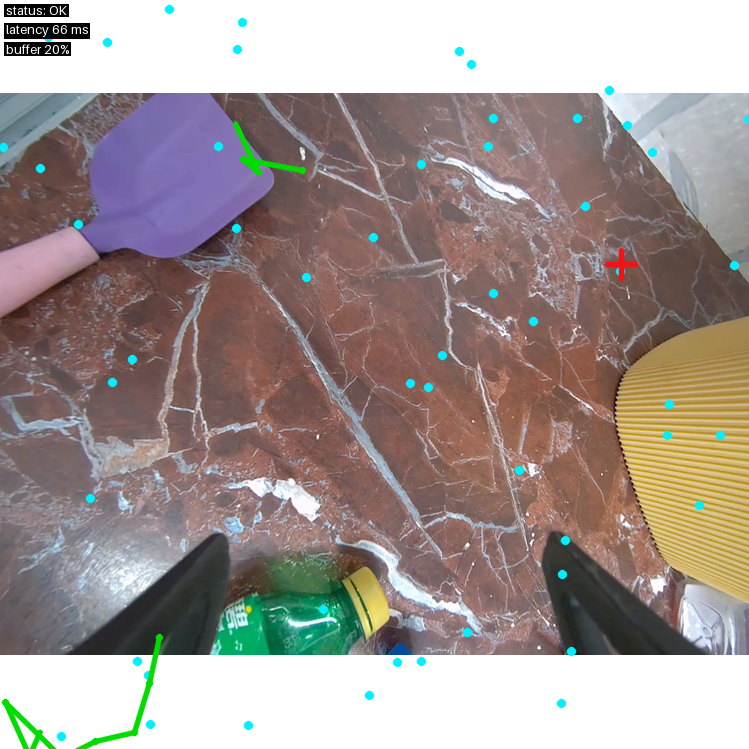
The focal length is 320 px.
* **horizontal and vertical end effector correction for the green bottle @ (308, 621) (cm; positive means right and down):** [-4.0, 9.8]
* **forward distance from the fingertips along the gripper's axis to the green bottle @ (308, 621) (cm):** 3.4
